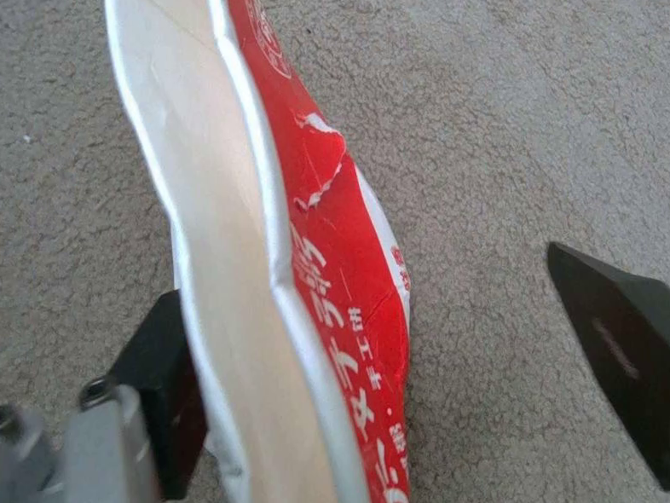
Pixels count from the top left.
point (441, 13) depth (from camera): 228 millimetres.
point (609, 134) depth estimate: 213 millimetres.
estimated 3D distance, point (441, 13) to point (438, 80): 39 millimetres.
depth to point (428, 410): 152 millimetres.
point (483, 18) ↔ point (613, 226) distance: 110 millimetres.
depth at point (446, 294): 169 millimetres.
